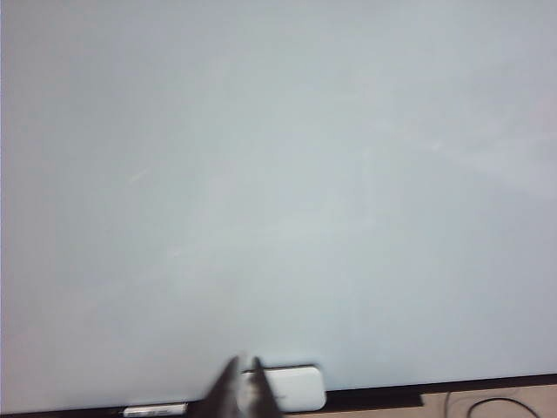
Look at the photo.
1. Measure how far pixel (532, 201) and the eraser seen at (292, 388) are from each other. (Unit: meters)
0.403 m or so.
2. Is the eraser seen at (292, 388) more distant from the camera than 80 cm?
Nope
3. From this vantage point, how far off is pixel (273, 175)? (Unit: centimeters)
Its depth is about 52.6 cm.
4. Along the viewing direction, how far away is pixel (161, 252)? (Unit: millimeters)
578 mm from the camera.
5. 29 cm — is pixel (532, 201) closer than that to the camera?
Nope
